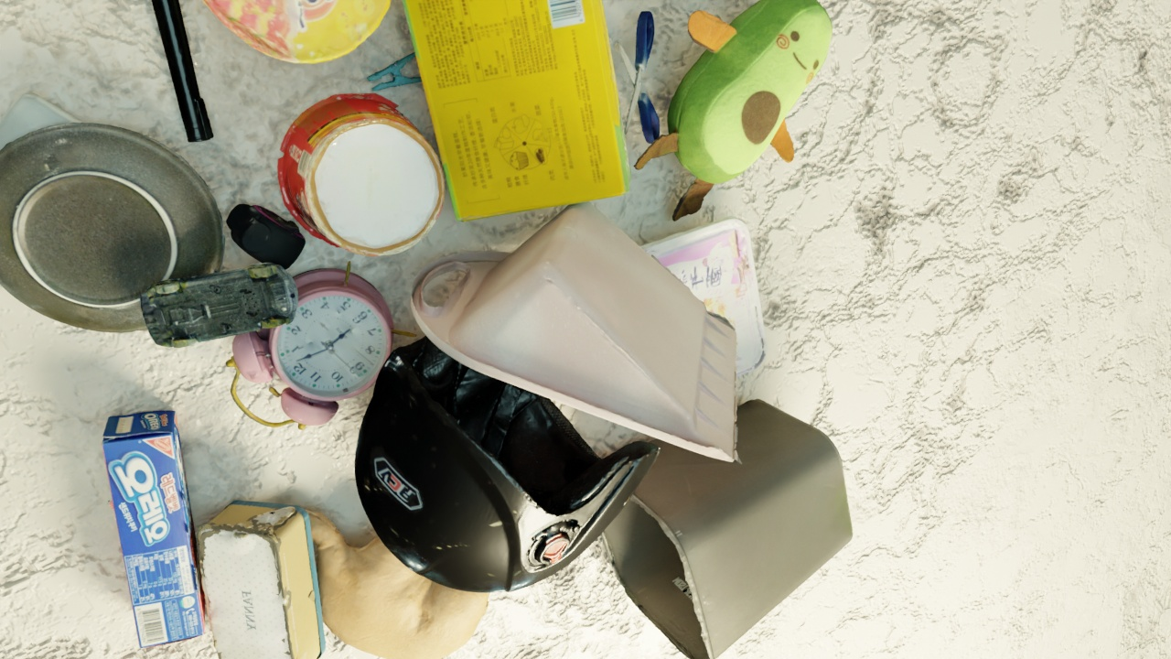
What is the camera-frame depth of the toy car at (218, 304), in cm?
68.2
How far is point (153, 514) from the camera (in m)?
0.714
